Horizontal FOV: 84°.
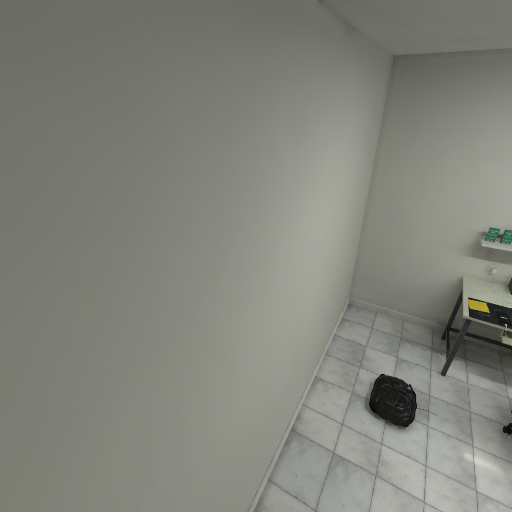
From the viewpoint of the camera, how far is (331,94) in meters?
1.28

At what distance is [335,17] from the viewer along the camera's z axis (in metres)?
1.11

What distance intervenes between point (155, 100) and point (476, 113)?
9.045ft

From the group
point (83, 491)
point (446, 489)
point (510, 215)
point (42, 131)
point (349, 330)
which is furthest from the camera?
point (349, 330)

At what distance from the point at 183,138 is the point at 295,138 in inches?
23.34

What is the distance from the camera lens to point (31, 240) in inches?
15.26

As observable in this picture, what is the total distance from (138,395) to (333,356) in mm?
2592

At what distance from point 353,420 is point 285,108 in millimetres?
2410

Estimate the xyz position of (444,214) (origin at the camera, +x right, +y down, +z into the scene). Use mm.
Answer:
(1774, -391, 2686)

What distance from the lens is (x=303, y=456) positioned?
210.8cm

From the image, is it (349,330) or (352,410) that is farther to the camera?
(349,330)

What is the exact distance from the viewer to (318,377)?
106.04 inches

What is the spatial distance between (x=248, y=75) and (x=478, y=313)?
262.0 cm

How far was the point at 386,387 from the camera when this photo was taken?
7.978 ft

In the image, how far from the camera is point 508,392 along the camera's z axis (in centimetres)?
254.1

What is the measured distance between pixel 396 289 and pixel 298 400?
1.74 m

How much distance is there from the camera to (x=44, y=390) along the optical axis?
454 mm

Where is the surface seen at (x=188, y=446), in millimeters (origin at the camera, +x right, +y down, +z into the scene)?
(-215, 606, 908)

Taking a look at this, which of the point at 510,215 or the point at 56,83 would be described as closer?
the point at 56,83

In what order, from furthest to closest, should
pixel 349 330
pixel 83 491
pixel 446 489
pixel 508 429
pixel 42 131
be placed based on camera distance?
pixel 349 330 > pixel 508 429 > pixel 446 489 > pixel 83 491 > pixel 42 131

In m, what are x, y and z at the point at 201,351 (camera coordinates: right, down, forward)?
(-0.160, 0.281, 0.839)

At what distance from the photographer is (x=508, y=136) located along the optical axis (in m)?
2.24

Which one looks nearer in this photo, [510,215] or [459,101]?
[459,101]
